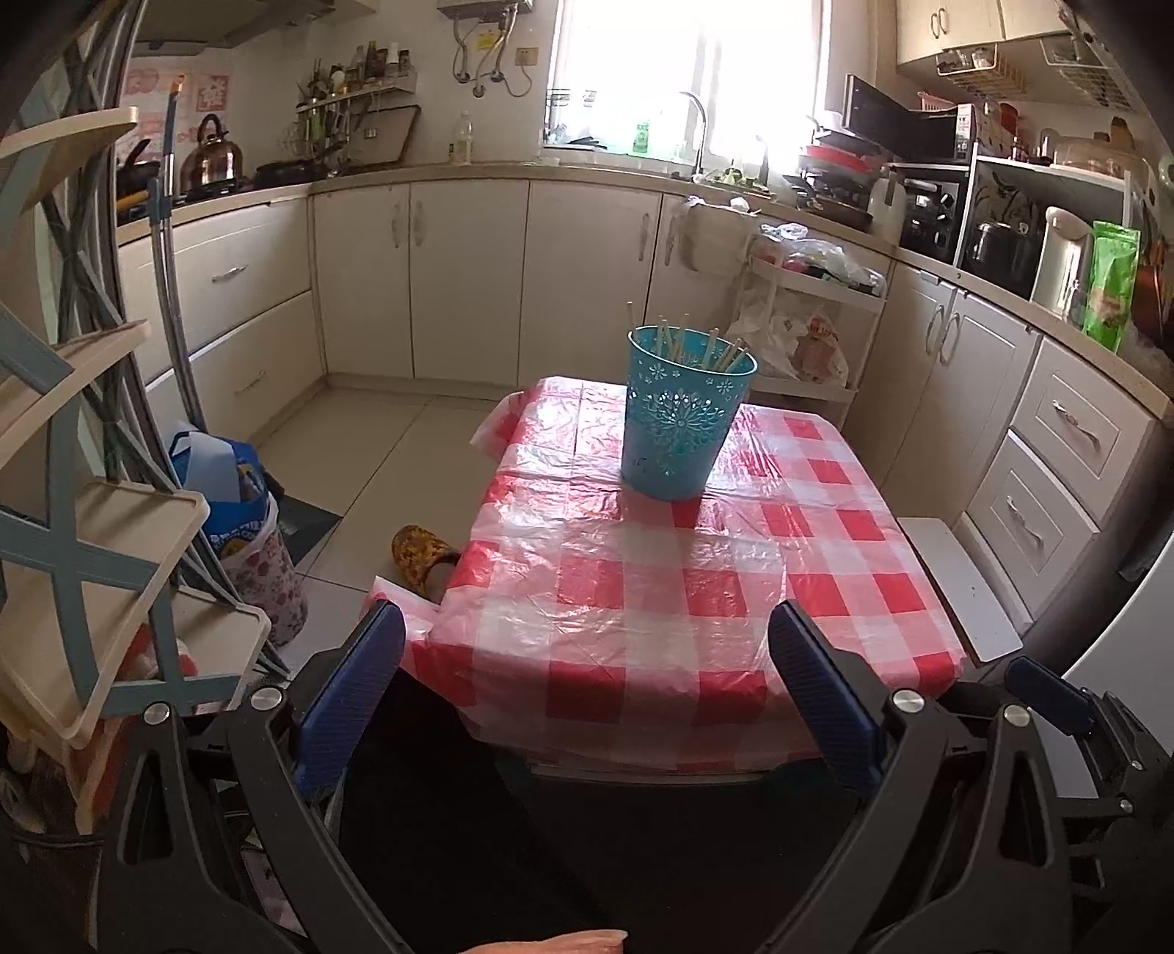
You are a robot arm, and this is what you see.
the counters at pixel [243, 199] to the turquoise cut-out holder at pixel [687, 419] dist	127.4cm
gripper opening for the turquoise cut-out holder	11.2cm
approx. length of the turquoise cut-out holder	19.6cm
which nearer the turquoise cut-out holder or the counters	the turquoise cut-out holder
